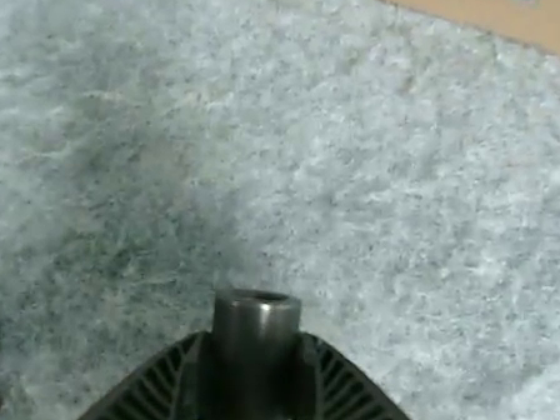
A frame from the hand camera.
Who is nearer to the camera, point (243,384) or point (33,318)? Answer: point (243,384)
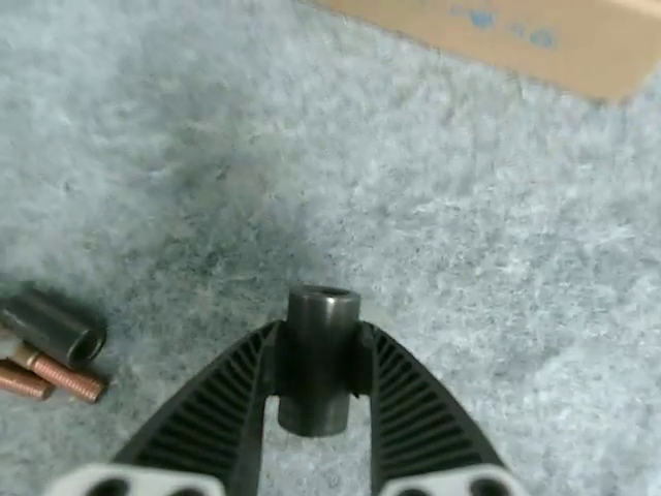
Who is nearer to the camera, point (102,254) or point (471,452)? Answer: point (471,452)
